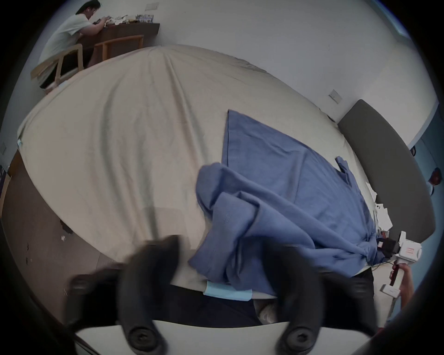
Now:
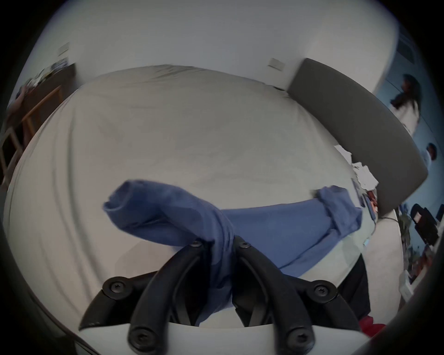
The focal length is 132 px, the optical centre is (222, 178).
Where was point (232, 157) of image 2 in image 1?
[304, 140]
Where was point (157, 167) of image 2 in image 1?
[260, 118]
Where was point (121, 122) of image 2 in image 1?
[225, 81]
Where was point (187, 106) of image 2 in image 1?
[272, 97]
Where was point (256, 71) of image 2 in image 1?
[316, 96]
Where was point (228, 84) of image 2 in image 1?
[295, 97]
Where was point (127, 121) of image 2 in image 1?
[230, 83]
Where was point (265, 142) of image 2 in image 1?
[322, 145]
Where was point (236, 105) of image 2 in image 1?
[303, 114]
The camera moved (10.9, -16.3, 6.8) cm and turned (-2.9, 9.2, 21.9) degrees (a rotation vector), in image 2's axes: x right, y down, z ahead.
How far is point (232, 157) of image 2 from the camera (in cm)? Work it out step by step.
Match in image 1: (304, 140)
Lens distortion: too large to triangulate
Depth by eye: about 30.3 cm
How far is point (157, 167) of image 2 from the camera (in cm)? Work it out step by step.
Match in image 1: (260, 118)
Lens distortion: too large to triangulate
Depth by eye: about 23.6 cm
